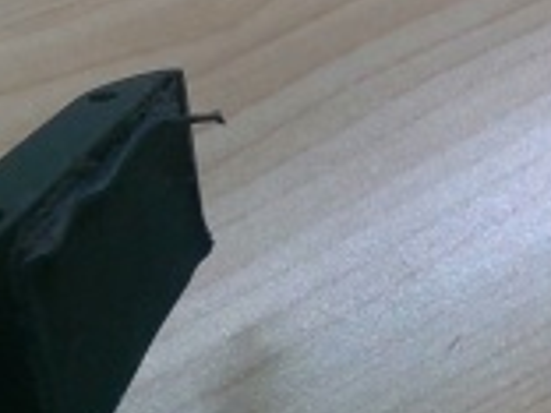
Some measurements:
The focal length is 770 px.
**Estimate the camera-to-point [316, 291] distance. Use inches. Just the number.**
5.4

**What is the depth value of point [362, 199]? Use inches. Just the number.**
5.7

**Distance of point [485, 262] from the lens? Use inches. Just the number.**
5.4

